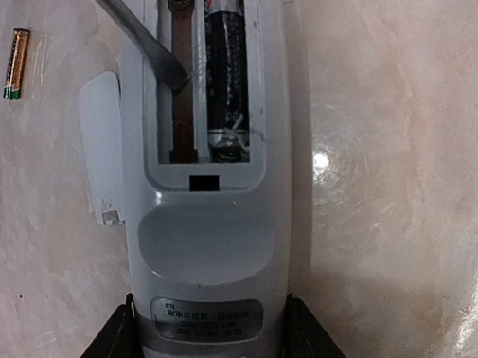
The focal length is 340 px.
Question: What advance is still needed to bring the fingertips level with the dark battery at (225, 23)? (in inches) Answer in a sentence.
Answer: Projected onto the approach axis, the distance from the fingertips to the dark battery at (225, 23) comes to 0.8 in.

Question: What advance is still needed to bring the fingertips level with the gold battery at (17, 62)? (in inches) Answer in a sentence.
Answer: Projected onto the approach axis, the distance from the fingertips to the gold battery at (17, 62) comes to 4.5 in.

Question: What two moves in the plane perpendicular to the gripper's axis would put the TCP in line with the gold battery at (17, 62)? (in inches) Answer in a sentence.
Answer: The in-plane displacement from the gripper axis to the gold battery at (17, 62) amounts to 4.4 in to the left and 2.3 in up.

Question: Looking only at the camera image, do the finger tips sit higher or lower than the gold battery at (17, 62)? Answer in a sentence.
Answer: In the camera image, the finger tips appear lower than the gold battery at (17, 62).

